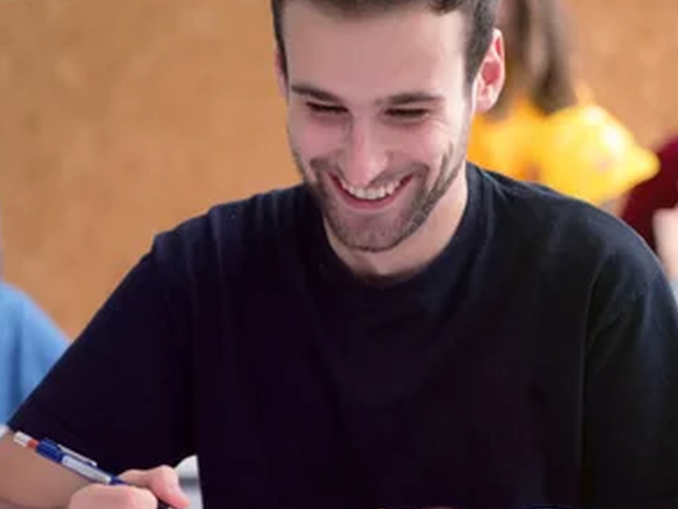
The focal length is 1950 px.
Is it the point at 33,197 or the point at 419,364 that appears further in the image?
the point at 33,197

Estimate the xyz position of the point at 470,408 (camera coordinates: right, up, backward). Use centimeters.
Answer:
(11, -13, -165)

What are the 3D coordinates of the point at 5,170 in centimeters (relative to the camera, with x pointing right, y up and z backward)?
(-117, 30, -688)

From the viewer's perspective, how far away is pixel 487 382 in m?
1.65

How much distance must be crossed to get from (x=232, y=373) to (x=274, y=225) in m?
0.14

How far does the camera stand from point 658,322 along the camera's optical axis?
167cm

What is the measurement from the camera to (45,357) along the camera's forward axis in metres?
3.39

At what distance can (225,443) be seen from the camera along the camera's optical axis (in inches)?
67.6

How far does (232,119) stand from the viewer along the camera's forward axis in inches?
264

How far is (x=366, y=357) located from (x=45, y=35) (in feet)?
17.5

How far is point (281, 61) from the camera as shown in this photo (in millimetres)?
1670

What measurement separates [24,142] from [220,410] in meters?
5.28

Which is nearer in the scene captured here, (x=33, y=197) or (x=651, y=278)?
(x=651, y=278)

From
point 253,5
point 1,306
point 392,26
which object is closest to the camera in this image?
point 392,26

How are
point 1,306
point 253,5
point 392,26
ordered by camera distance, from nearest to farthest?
point 392,26, point 1,306, point 253,5

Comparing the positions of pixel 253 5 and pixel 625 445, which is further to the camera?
pixel 253 5

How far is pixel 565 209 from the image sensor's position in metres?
1.72

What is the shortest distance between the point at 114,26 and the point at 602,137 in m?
3.39

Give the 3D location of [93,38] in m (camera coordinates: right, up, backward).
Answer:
(-0.85, 0.75, -6.79)

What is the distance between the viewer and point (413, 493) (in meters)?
1.66

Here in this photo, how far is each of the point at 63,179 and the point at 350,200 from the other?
17.5 feet

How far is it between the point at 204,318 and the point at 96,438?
5.6 inches

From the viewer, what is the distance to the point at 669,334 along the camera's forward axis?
1673mm
